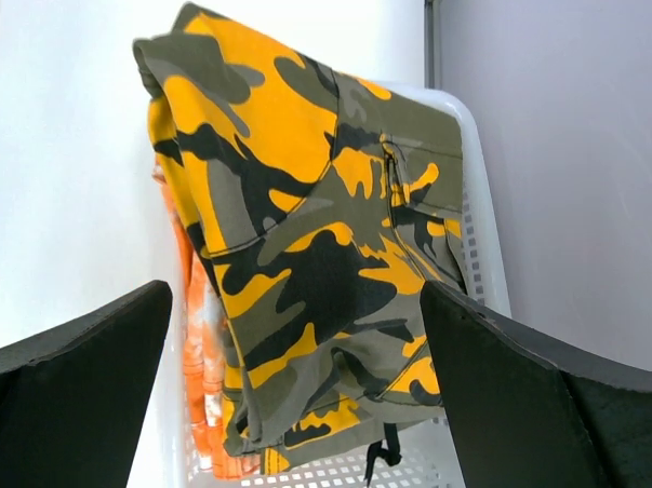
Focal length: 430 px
Suppose a camera move to centre the white basket at (429, 465) is too large. Which side of centre will the white basket at (429, 465) end up on, right or left?
Left
Should the camera pan left to bring the white basket at (429, 465) to the centre of the shot?
No
